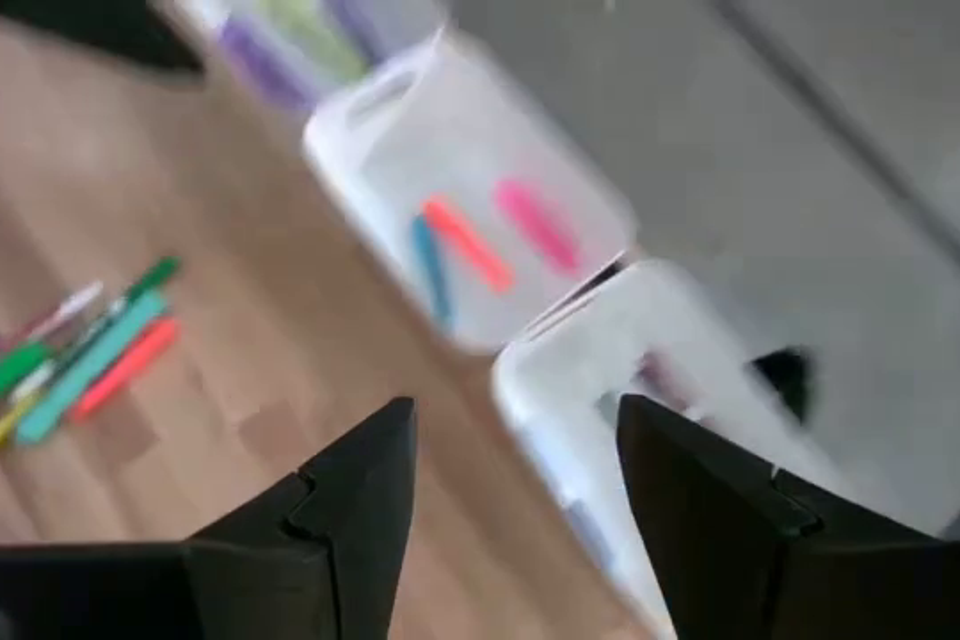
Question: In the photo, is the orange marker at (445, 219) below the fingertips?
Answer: No

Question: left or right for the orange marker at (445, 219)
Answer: Left

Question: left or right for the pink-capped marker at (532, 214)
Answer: Right

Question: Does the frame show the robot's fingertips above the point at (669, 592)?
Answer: Yes

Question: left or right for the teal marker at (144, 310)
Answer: Left

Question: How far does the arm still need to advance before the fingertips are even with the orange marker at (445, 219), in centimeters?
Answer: Roughly 33.9 centimeters

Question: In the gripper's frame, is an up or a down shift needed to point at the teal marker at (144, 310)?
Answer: Down

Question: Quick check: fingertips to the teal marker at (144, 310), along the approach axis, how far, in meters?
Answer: Roughly 0.273 meters

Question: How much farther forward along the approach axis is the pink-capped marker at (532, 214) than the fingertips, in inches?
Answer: Roughly 13.7 inches

